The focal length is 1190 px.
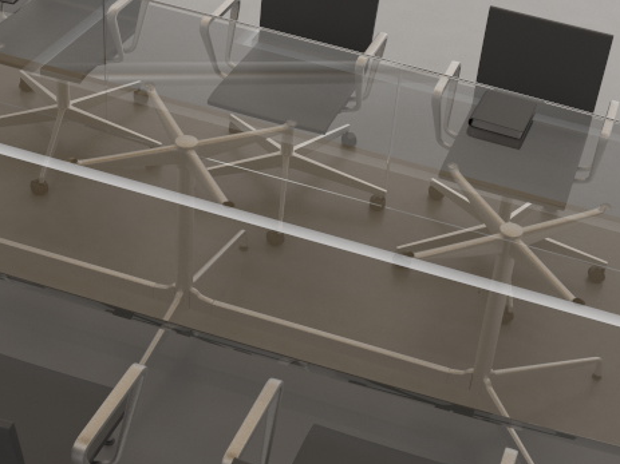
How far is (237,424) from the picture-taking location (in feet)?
11.2

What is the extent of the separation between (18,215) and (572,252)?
135 centimetres

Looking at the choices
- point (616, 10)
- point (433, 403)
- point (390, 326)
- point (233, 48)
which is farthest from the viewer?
point (616, 10)

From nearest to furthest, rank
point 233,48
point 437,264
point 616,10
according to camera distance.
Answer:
point 437,264 → point 233,48 → point 616,10

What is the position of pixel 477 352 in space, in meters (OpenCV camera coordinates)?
(0.37, 0.27, 2.64)

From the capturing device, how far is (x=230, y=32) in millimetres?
3730

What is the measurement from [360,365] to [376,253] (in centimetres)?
40

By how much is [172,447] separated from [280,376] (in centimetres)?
40

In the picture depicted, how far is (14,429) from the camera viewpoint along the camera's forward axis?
2.30 metres

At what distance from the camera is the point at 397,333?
2669 mm

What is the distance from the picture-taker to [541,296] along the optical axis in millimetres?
2805

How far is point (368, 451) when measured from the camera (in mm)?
2786

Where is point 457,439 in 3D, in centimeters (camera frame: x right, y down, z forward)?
(42, 59, 340)

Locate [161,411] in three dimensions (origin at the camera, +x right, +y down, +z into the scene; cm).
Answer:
(-41, 50, 343)

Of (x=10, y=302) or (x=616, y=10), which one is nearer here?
(x=10, y=302)

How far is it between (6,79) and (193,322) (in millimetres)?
1137

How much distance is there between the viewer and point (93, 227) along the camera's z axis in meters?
2.90

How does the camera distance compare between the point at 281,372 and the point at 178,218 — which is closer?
the point at 178,218

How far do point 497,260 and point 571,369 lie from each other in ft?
1.31

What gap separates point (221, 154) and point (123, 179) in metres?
0.27

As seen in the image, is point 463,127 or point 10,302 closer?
point 463,127

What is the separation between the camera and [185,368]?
357 cm

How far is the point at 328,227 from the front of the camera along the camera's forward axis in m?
2.96
